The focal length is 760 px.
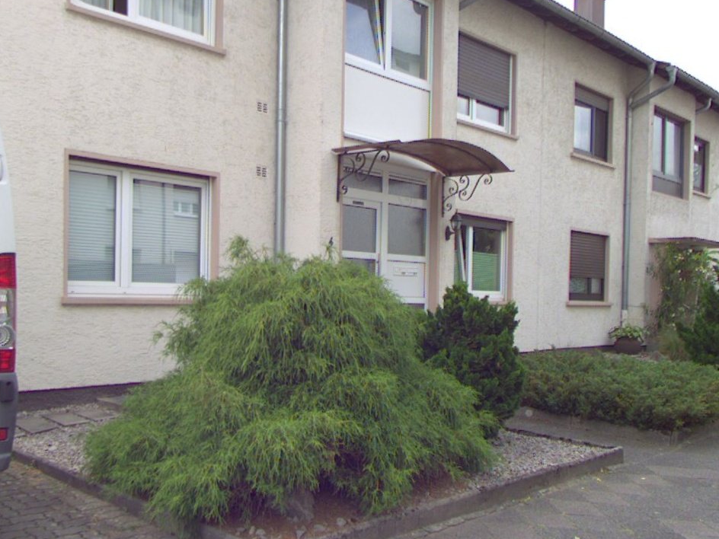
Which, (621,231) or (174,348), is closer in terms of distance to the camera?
(174,348)

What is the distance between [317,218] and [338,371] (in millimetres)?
4620

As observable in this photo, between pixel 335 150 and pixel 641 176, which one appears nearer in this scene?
pixel 335 150

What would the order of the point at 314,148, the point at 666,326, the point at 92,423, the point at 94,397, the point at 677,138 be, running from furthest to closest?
the point at 677,138
the point at 666,326
the point at 314,148
the point at 94,397
the point at 92,423

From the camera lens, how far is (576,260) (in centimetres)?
1546

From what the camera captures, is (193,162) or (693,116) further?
(693,116)

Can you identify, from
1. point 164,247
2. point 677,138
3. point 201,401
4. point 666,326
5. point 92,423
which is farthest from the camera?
point 677,138

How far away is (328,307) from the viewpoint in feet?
15.3

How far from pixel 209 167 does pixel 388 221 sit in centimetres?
260

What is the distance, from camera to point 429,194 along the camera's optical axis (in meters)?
10.7

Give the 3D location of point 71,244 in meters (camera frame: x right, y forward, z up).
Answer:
(-2.89, 7.30, 0.25)

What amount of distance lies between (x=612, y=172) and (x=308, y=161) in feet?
31.1

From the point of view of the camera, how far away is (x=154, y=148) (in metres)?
7.85

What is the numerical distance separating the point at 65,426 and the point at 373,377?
129 inches

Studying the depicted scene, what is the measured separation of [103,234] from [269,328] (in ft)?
12.7

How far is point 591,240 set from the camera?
16.0m

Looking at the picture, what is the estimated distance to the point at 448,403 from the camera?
5199mm

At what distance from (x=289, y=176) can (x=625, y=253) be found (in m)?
10.1

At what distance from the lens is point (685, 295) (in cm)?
1669

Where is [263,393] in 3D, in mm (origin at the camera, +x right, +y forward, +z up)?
(-567, 4399, -707)

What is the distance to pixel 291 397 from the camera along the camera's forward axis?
4.39 metres

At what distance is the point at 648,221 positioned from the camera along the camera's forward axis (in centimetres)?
1703

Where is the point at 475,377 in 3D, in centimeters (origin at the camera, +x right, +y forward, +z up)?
(93, 640, -86)
